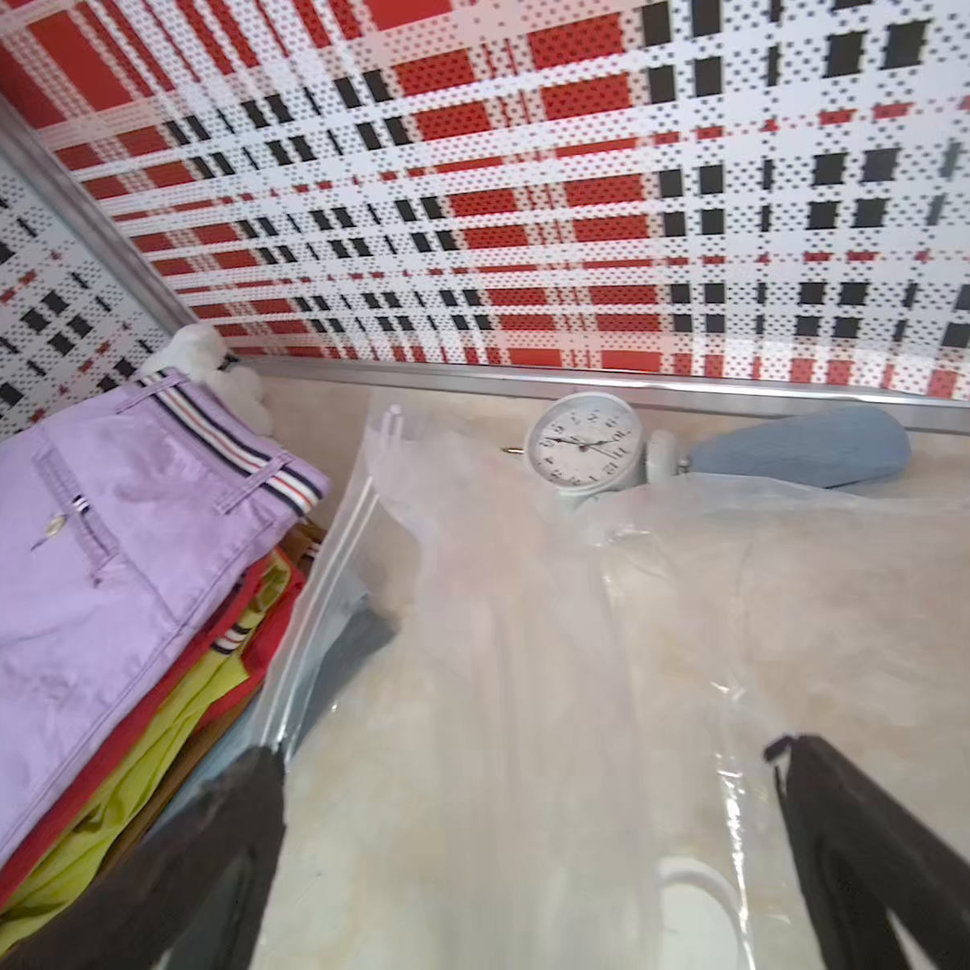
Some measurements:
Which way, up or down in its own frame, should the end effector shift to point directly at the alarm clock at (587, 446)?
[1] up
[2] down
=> 2
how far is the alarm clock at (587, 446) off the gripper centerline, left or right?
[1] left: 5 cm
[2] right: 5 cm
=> 2
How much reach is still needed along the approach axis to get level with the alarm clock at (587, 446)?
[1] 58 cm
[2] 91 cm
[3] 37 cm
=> 3
